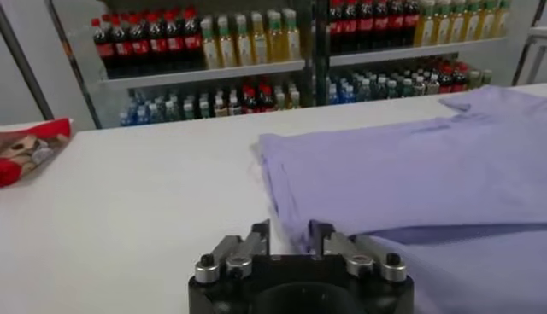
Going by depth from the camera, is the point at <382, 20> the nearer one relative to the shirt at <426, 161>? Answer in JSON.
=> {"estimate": false}
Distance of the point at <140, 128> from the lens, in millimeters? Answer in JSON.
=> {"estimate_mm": 501}
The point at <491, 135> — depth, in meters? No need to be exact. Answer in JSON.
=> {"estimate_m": 0.39}
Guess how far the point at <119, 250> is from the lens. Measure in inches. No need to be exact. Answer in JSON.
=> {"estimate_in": 10}
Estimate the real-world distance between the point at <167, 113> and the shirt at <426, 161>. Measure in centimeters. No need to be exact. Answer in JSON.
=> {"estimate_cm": 119}
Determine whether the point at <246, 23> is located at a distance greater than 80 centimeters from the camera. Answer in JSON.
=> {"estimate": true}
